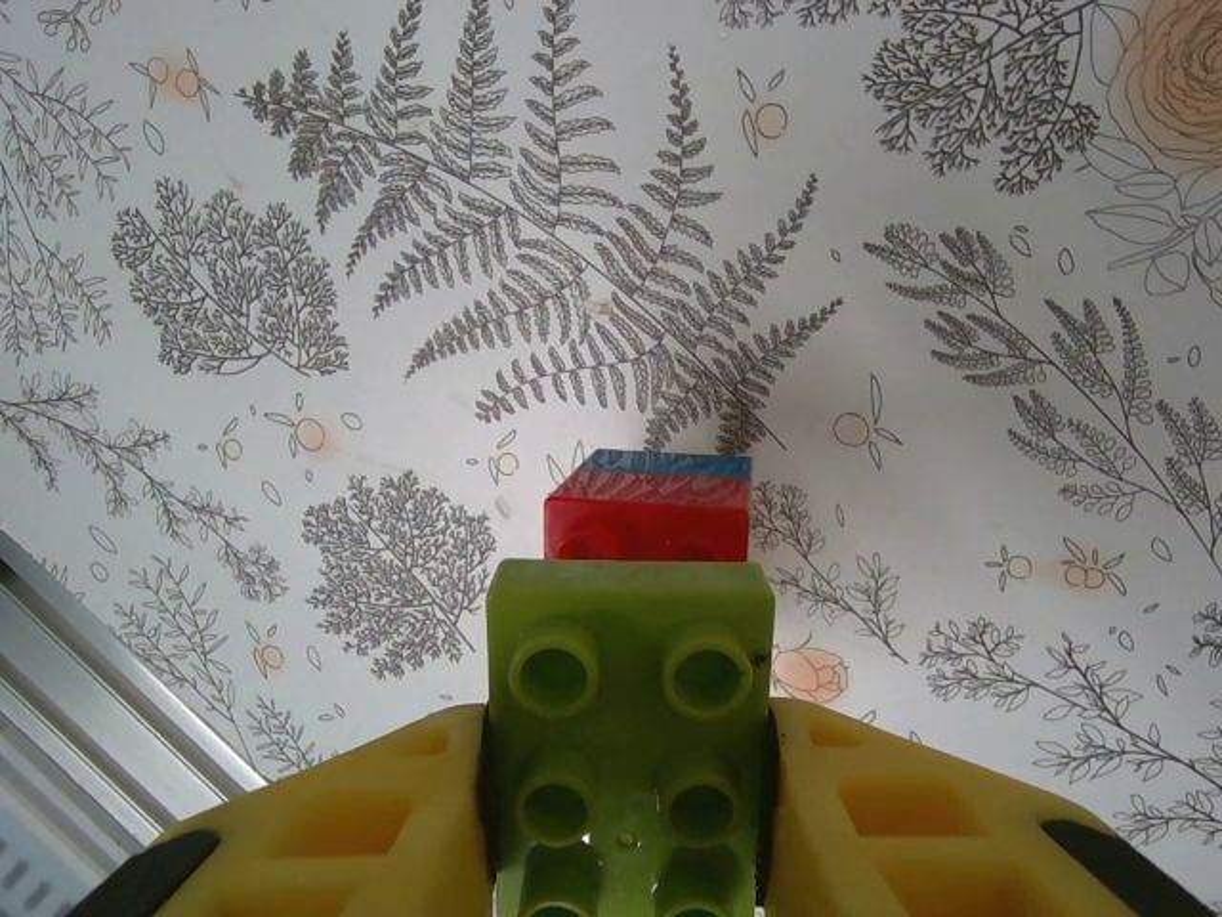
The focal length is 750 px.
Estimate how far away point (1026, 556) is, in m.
0.18
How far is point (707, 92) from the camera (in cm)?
16.9
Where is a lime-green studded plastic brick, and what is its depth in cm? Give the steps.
Pixel: (625, 663)
Edge pixels: (491, 738), (764, 738)
Span in the image = 764 - 491 = 273 px
Real span ≈ 3.0 cm
Depth = focal length × real span / span in the image = 750 × 3.0 / 273 = 8.2 cm
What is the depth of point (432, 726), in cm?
8.3
